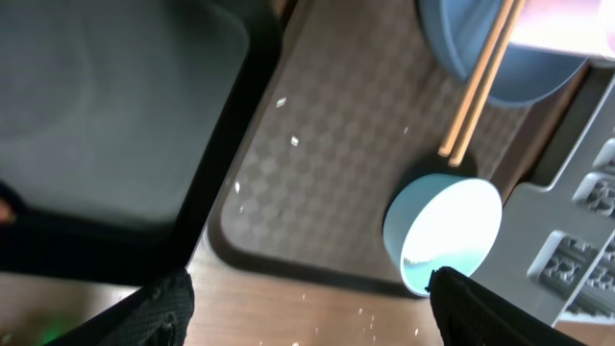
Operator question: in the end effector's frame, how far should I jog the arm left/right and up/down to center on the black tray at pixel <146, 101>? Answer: Left 0.101 m; up 0.028 m
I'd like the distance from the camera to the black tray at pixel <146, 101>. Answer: 0.193 m
